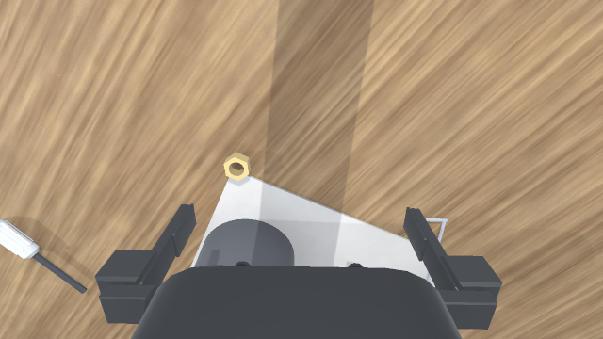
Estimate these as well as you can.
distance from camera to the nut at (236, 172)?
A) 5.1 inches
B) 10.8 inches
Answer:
B) 10.8 inches
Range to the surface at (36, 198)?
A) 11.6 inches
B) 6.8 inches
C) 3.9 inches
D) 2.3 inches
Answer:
A) 11.6 inches
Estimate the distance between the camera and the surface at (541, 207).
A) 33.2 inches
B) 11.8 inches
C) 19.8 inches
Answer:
B) 11.8 inches
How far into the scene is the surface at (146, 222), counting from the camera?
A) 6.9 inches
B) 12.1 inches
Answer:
B) 12.1 inches
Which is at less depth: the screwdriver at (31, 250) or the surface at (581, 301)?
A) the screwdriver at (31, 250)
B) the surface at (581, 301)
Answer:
A) the screwdriver at (31, 250)
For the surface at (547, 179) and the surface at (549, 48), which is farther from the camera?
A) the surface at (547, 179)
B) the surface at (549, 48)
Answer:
A) the surface at (547, 179)
